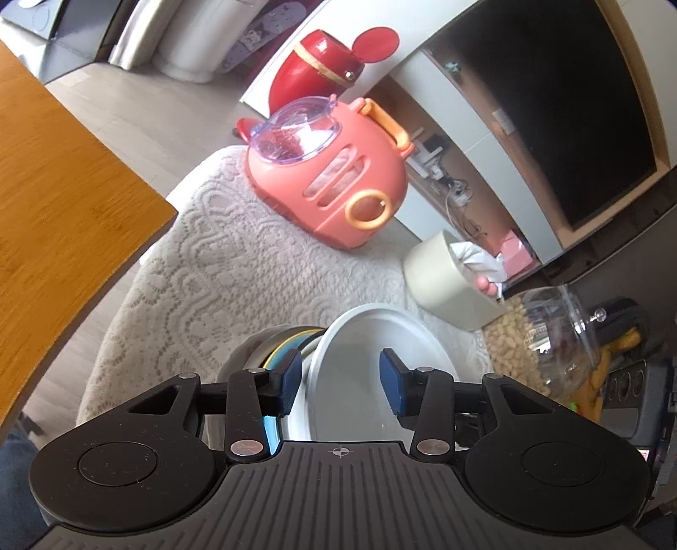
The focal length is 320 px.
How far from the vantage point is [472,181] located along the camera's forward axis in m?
1.943

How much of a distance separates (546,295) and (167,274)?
681 mm

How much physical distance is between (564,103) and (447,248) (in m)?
1.629

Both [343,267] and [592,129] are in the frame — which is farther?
[592,129]

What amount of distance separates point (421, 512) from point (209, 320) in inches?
10.02

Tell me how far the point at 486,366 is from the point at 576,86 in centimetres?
172.5

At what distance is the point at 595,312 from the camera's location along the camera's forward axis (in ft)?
1.756

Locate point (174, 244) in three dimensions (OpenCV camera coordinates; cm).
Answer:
(-15.7, -3.3, 27.1)

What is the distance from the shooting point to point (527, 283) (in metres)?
2.217

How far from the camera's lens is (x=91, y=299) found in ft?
0.334

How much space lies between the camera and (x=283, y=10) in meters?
1.141

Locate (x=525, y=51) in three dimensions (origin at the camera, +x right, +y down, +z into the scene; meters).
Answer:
(0.951, -1.165, 1.091)

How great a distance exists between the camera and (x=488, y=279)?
0.559 m

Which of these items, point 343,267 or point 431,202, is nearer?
point 343,267

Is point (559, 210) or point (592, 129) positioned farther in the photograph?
point (559, 210)

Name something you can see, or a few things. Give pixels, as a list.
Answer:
- wooden tabletop [64, 191]
- white plate [360, 339]

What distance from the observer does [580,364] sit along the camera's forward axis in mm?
503

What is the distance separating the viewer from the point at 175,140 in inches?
35.95
